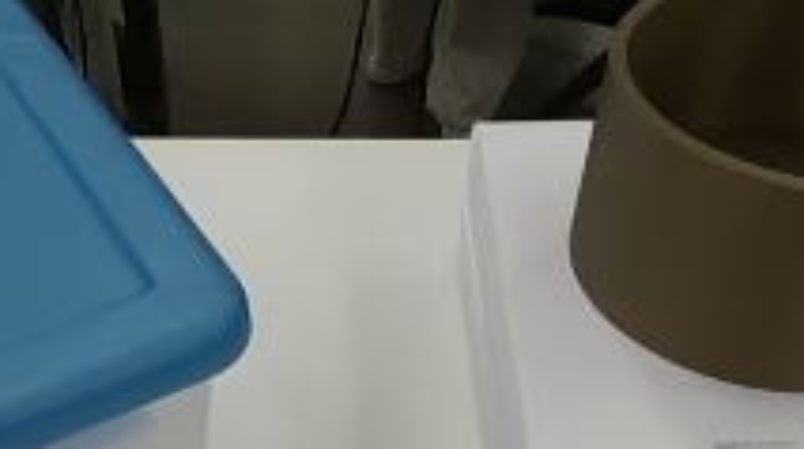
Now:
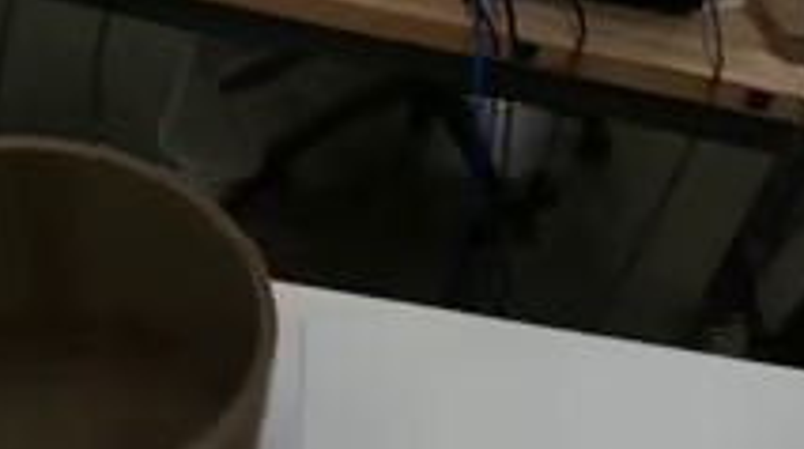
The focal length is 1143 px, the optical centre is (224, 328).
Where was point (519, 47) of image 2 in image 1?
out of view
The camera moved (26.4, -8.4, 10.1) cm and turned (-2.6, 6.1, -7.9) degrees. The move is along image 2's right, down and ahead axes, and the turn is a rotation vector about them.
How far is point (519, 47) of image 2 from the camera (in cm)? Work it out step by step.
Same point in image 1: out of view, so can't triangulate
Depth by eye ≈ 104.1 cm
